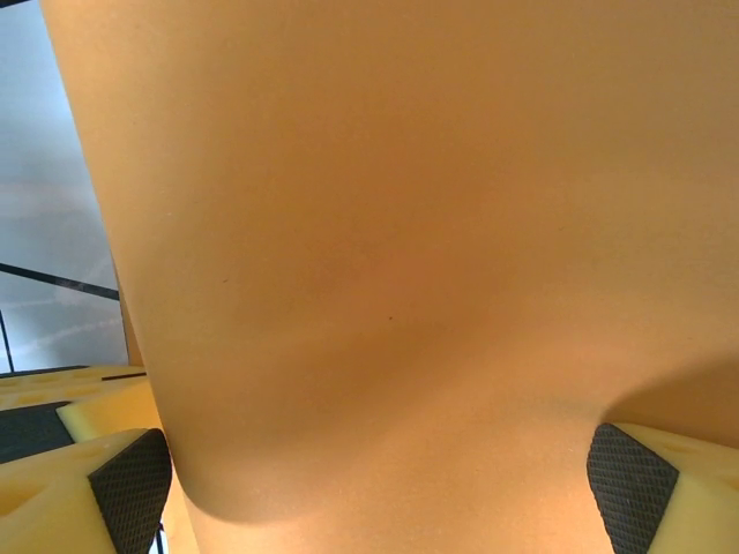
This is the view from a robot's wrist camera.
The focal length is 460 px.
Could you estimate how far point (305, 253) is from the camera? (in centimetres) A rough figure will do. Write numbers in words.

nine centimetres

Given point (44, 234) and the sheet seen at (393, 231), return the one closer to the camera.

the sheet seen at (393, 231)

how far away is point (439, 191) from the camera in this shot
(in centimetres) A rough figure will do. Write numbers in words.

nine centimetres

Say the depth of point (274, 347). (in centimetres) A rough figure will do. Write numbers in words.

ten centimetres

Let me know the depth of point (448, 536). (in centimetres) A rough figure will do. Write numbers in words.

ten centimetres

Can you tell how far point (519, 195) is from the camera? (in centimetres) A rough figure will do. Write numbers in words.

nine centimetres

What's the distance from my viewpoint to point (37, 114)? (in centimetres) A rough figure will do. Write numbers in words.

sixteen centimetres

